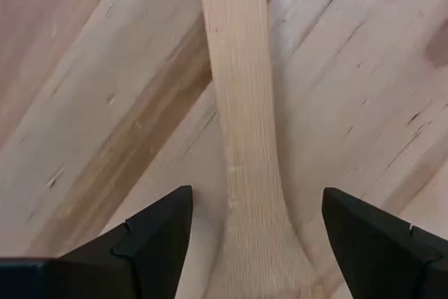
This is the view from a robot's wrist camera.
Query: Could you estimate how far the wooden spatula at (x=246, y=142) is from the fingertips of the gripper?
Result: Estimated at 25 millimeters.
